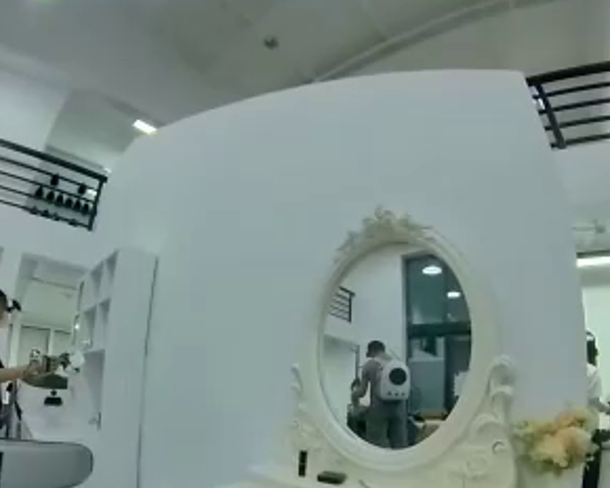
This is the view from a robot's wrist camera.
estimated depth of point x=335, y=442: 743 mm
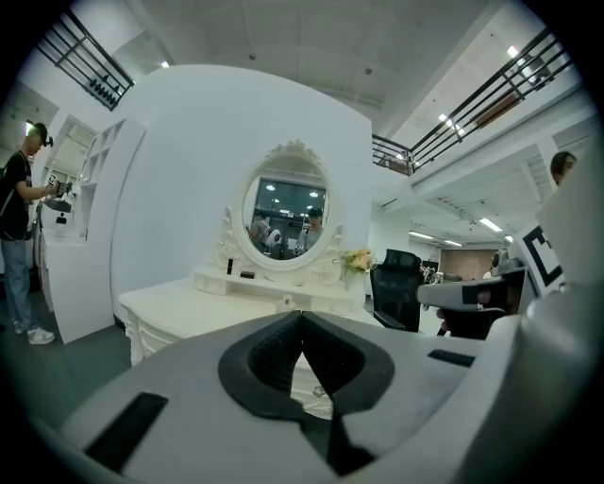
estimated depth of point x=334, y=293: 615 mm
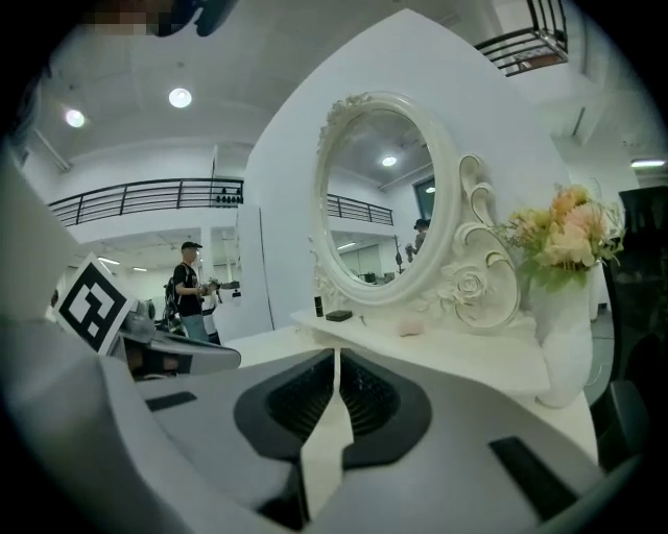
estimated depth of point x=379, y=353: 270 mm
